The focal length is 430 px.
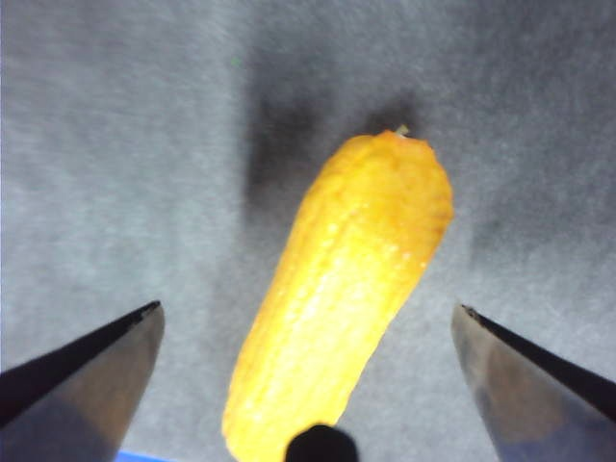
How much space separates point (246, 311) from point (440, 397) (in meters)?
0.09

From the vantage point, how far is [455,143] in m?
0.15

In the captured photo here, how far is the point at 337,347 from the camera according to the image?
13.3cm

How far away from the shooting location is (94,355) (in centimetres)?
9.4

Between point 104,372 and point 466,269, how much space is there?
0.12 meters

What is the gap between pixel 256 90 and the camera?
0.15m

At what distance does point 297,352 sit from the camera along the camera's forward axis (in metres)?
0.13

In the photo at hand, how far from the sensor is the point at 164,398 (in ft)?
0.65

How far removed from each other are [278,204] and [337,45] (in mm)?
59

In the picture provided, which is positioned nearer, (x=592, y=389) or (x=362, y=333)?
(x=592, y=389)

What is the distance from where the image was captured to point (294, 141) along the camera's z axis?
0.513 feet

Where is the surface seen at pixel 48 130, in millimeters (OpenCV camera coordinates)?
(-105, -39, 171)

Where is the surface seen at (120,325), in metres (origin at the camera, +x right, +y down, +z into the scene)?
(-0.048, 0.024, 0.108)

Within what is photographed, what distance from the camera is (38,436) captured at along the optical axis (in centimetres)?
7.8

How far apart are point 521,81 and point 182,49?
0.12 m

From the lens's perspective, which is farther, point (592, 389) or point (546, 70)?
point (546, 70)

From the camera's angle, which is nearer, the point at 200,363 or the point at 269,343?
the point at 269,343

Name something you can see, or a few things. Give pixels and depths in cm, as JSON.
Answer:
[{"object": "corn", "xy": [341, 295], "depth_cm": 12.5}]
